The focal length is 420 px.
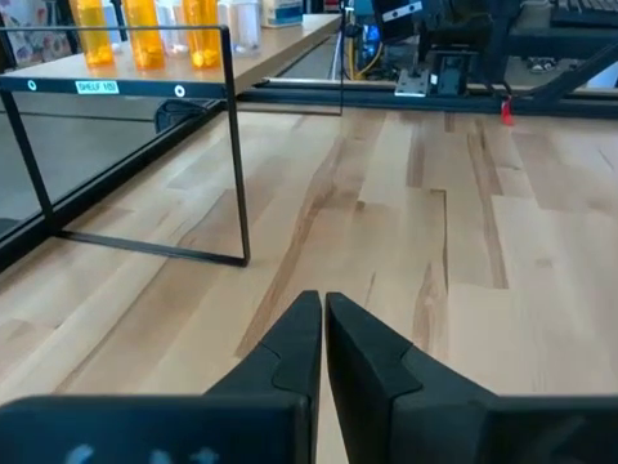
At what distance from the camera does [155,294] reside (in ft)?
0.90

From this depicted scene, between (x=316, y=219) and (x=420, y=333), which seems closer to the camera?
(x=420, y=333)

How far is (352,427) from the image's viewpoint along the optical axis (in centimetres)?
8.0

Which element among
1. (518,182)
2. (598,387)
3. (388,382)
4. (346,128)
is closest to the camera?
(388,382)

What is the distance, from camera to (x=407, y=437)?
2.11 inches

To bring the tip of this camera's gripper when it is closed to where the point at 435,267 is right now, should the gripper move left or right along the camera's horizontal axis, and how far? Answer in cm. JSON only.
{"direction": "right", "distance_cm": 8.1}

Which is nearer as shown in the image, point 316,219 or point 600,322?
point 600,322

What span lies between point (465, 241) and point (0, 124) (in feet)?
10.91

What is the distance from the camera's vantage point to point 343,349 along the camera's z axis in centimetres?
8.3

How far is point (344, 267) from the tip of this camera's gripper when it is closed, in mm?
181

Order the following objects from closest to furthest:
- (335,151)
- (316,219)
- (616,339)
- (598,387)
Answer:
(598,387) < (616,339) < (316,219) < (335,151)

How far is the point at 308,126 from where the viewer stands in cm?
47.0

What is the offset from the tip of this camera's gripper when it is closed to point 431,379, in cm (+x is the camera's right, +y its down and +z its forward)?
(1.4, 0.2, -4.7)

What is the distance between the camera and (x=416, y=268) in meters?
0.29

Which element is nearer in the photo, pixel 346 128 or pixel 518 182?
pixel 518 182

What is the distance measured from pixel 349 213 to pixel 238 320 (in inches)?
5.21

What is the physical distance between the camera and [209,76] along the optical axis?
0.865 feet

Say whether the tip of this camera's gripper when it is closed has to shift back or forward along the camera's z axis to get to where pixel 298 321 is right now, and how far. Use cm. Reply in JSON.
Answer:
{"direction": "back", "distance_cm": 2.5}

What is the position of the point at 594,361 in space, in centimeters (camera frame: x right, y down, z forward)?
(15.0, 6.8, 22.6)

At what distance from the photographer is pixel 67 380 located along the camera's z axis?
0.22 metres

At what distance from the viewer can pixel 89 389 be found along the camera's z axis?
0.22 meters

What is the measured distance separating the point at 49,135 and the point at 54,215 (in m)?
2.57

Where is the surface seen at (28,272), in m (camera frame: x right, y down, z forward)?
(-0.208, 0.030, 0.295)

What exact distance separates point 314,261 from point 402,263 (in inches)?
2.36

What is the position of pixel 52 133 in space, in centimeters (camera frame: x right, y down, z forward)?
(-157.5, -60.4, 245.9)

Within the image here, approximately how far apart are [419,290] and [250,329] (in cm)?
10.9

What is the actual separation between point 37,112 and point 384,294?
3244 mm
